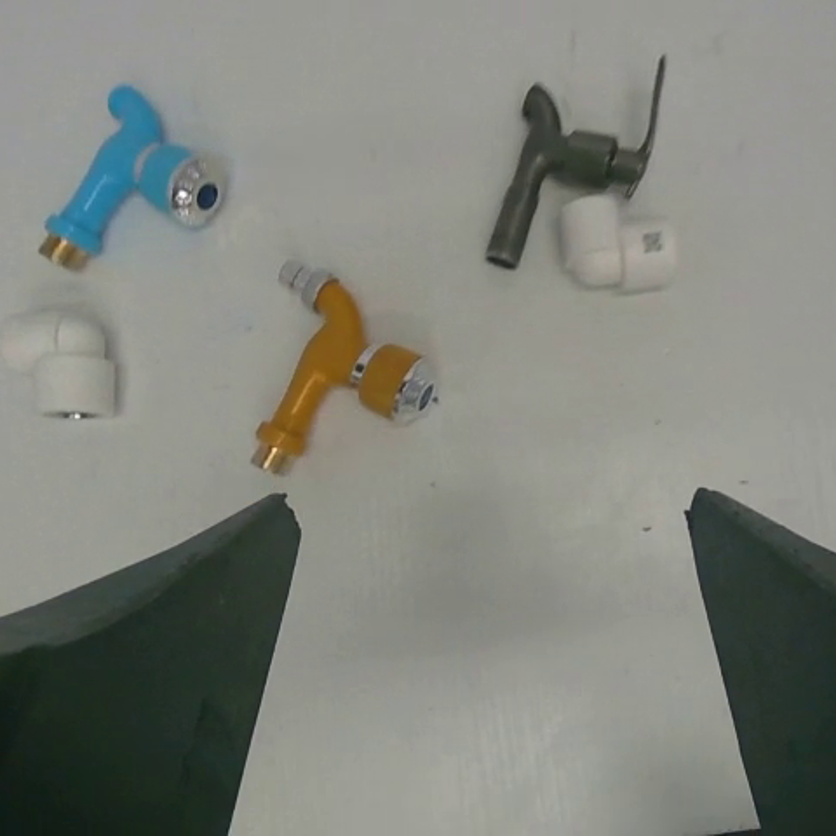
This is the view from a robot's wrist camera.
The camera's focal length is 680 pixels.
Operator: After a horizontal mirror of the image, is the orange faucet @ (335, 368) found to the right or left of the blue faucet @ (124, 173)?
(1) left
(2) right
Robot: (1)
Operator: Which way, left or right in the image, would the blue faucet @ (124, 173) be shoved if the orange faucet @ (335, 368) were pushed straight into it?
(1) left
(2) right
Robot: (1)
